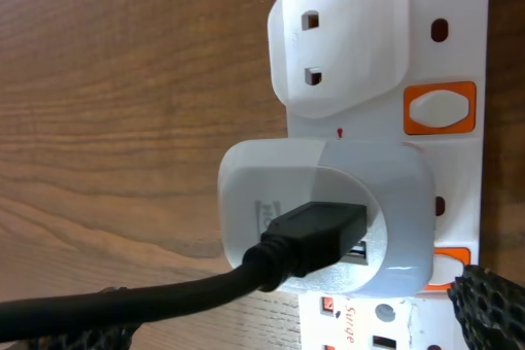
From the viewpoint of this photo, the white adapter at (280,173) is 9.4 cm away.
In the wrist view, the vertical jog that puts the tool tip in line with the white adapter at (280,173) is 3.5 cm up.
